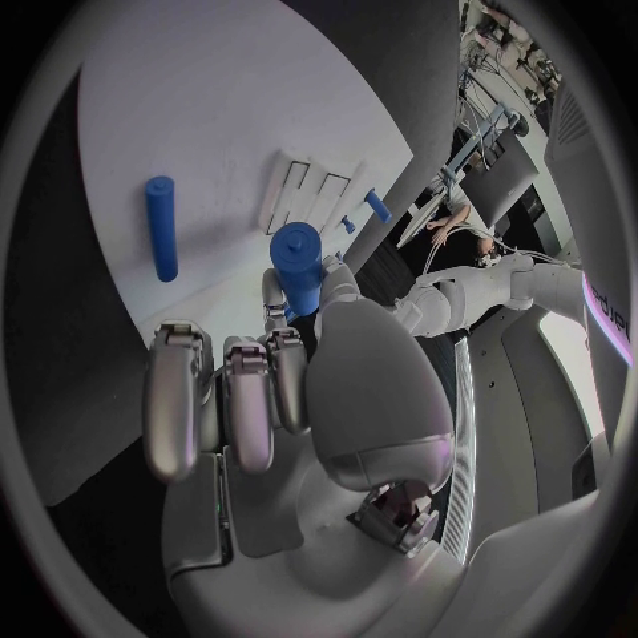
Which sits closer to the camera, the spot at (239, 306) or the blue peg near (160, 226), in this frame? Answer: the blue peg near (160, 226)
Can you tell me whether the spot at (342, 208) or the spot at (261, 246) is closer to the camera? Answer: the spot at (261, 246)
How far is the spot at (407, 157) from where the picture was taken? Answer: 22.4 cm
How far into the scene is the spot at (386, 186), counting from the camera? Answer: 25.9 cm
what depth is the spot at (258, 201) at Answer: 11.8 cm
